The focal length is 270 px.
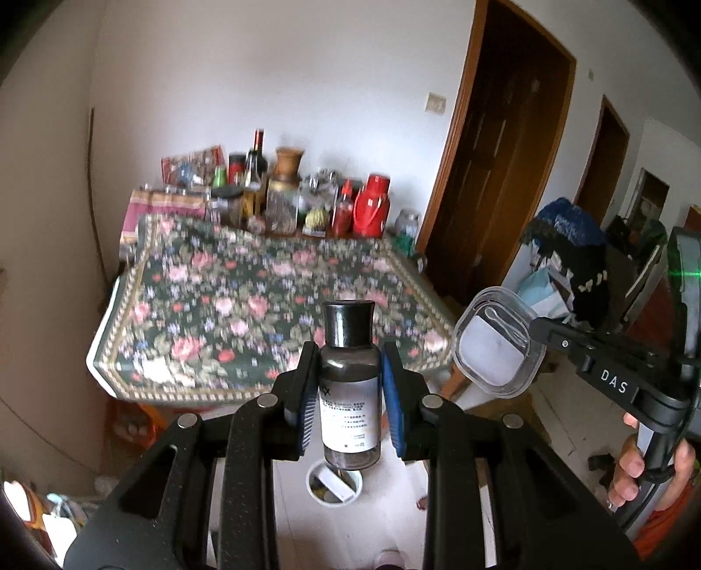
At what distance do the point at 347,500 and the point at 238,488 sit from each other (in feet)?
2.90

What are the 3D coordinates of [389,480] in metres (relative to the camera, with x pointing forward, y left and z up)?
(0.851, -0.155, -0.784)

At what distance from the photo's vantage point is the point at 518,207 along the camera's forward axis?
4.913 ft

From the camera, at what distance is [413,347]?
48.9 centimetres

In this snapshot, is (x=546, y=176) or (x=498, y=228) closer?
(x=546, y=176)

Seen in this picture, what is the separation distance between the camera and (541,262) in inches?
53.30

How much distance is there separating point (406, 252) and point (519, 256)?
1.09m

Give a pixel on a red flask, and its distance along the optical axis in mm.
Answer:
[370, 206], 752 mm

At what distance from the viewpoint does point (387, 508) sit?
0.75 meters

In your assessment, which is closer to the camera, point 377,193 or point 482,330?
point 482,330

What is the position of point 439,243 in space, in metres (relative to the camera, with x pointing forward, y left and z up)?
(2.223, -0.768, 0.338)

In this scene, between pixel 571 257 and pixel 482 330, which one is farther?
pixel 571 257

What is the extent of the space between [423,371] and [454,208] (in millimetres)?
1793

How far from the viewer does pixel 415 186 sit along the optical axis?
1.14 meters

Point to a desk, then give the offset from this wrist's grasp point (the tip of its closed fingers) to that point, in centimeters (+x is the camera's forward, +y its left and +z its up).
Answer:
[263,307], offset (37.8, 17.1, -1.4)

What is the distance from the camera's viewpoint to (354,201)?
79.2cm

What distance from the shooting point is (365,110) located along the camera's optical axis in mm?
876

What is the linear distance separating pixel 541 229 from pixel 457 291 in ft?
2.97

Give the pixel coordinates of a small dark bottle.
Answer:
[349, 386]

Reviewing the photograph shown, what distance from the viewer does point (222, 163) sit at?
0.83 meters
